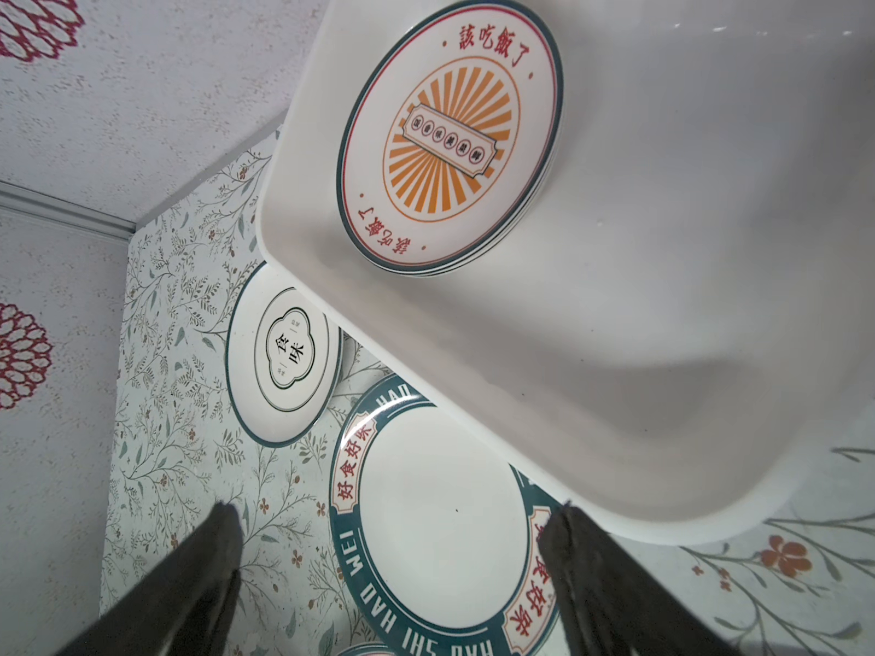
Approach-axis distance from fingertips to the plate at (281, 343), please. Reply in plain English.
In the pointing direction, the distance still to close between the jaws and the plate at (281, 343) is 27.2 cm.
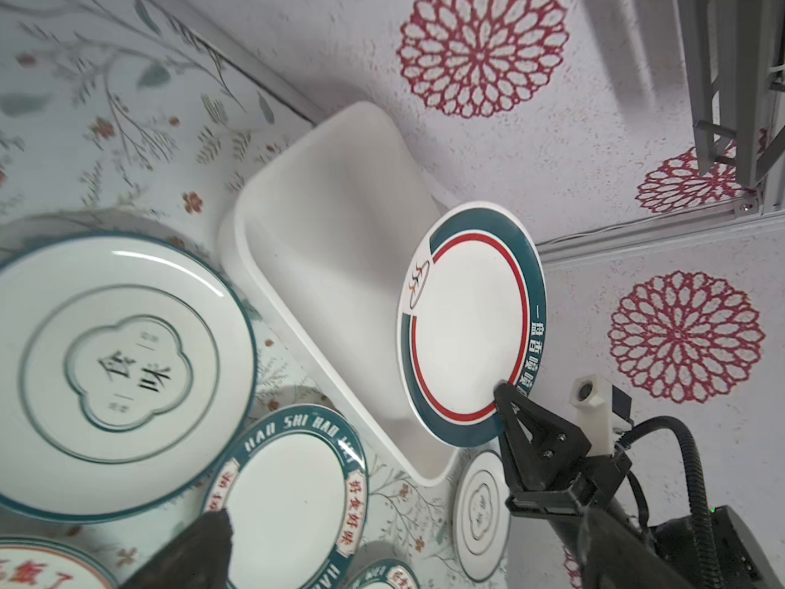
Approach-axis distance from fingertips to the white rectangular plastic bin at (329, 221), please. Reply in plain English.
In the pointing direction, the distance still to close between the jaws and the white rectangular plastic bin at (329, 221) is 33.6 cm.
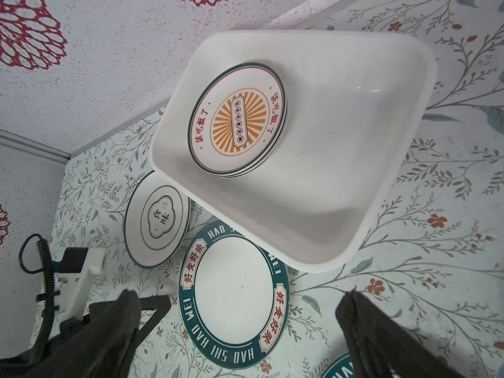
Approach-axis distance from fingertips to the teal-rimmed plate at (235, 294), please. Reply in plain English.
In the pointing direction, the distance still to close between the jaws and the teal-rimmed plate at (235, 294) is 14.6 cm.
